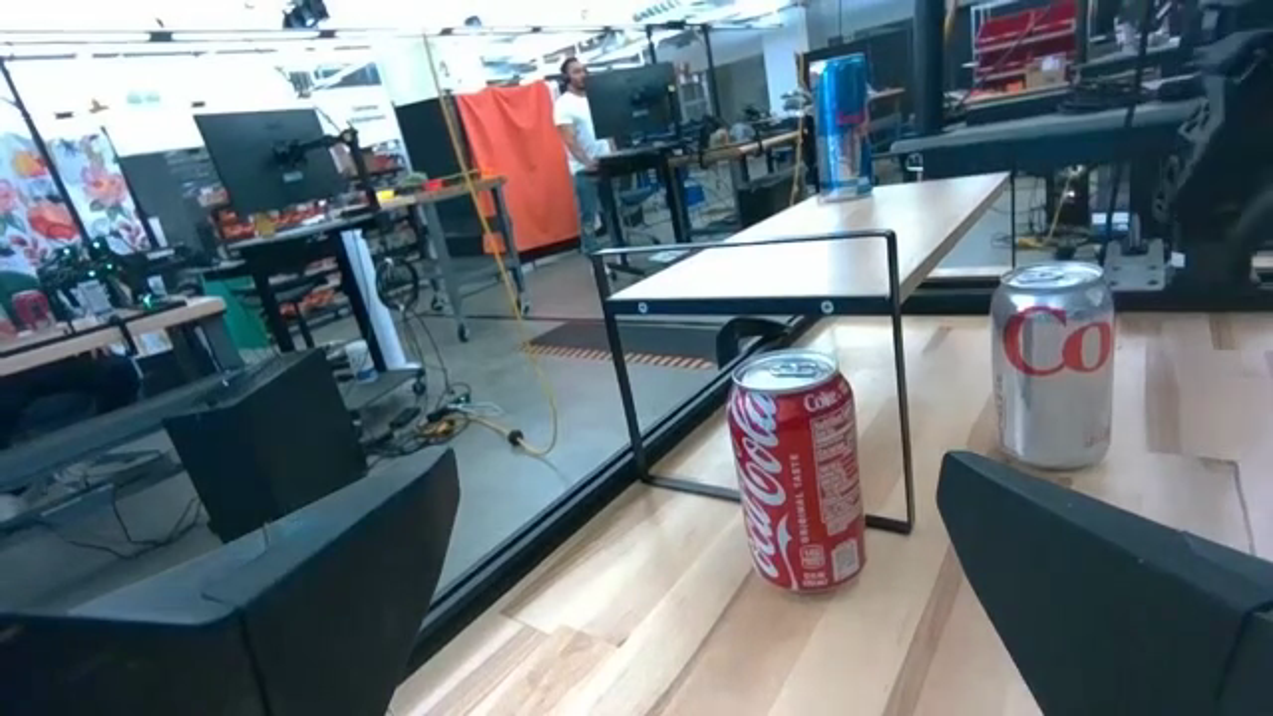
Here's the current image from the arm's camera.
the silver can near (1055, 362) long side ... 12.9 cm
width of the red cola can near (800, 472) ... 6.0 cm
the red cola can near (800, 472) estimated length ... 13.0 cm
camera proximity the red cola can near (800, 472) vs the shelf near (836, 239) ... The red cola can
